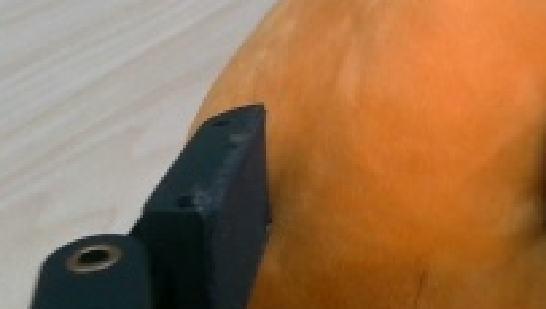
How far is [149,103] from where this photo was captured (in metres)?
0.22

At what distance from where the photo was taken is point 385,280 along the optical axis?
0.09 meters

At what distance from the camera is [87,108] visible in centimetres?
22.1

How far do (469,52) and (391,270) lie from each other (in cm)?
3.6

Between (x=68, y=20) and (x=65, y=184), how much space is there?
0.09 metres

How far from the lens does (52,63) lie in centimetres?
23.8

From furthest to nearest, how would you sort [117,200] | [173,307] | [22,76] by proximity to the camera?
[22,76] → [117,200] → [173,307]

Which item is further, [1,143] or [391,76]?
[1,143]

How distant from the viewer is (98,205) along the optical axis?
19.1 cm

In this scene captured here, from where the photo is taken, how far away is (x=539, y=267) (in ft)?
0.28

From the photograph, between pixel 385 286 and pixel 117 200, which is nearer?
pixel 385 286

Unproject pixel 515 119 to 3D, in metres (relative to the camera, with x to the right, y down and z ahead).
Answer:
(0.038, -0.005, 0.087)

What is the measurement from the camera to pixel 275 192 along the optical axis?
0.322 ft

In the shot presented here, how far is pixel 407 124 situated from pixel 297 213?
2.3 centimetres

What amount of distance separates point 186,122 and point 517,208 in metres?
0.15

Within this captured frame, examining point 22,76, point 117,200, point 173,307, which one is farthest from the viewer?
point 22,76

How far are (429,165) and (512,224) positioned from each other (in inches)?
0.62

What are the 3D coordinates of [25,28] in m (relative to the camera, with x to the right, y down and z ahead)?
(-0.101, -0.053, 0.253)

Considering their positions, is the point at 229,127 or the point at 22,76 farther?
the point at 22,76

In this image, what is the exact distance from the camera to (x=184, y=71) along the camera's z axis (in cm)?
23.4

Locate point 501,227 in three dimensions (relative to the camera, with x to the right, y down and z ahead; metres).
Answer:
(0.035, 0.011, 0.086)

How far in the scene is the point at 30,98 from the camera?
225 mm
